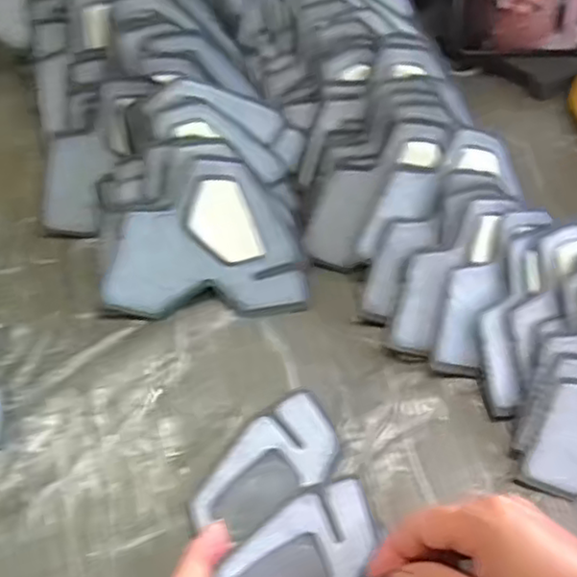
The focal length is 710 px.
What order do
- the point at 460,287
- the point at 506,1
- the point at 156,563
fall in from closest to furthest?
the point at 156,563 → the point at 460,287 → the point at 506,1

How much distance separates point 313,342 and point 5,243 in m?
0.22

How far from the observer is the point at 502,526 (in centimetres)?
30.9

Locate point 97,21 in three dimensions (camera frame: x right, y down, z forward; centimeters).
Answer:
(-12.5, -17.5, 49.2)

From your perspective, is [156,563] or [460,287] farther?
[460,287]

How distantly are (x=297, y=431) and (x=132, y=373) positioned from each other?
0.358 feet

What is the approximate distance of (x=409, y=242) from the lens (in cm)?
44.9

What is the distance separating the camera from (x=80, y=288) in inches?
18.76

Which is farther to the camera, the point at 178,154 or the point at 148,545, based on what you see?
the point at 178,154

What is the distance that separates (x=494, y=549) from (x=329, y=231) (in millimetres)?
230

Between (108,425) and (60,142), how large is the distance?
7.50 inches

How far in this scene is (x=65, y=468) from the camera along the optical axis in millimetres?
413

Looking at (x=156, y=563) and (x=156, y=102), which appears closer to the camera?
(x=156, y=563)

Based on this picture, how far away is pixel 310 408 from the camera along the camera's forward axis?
42.5 centimetres

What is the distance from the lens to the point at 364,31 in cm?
50.4

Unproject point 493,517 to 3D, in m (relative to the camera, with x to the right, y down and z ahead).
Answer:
(0.095, 0.106, 0.313)

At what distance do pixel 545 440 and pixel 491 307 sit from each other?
0.09 meters

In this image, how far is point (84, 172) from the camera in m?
0.48

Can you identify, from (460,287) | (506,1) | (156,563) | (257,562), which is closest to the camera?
(257,562)

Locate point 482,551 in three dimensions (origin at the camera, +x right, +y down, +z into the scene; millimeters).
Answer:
(91, 123, 316)

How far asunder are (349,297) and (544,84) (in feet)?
0.76

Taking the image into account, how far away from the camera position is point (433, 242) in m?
0.45

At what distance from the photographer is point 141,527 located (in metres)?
0.40
